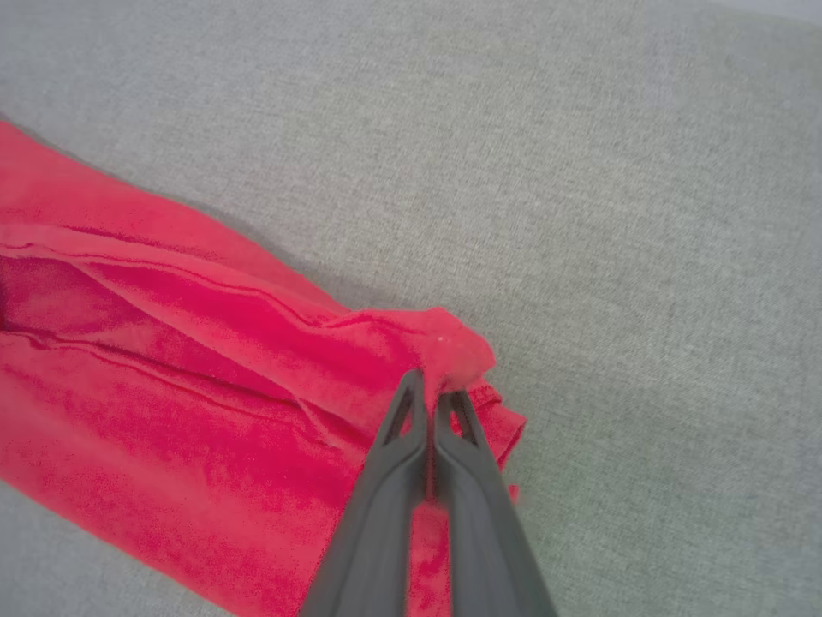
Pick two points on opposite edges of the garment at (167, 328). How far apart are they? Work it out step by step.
True size ≈ 15.0 cm
Opposite edges: (78, 523), (216, 223)
Size in the image = √((216 - 78)² + (523 - 223)²) = 330 px
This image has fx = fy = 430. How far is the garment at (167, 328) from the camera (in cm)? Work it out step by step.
Distance = focal length × true size / size in the image = 430 × 15.0 / 330 = 19.5 cm
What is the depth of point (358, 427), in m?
0.17
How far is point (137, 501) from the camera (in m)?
0.18
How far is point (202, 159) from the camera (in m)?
0.23
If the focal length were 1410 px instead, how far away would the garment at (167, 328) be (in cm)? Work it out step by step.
Distance = focal length × true size / size in the image = 1410 × 15.0 / 330 = 64.1 cm
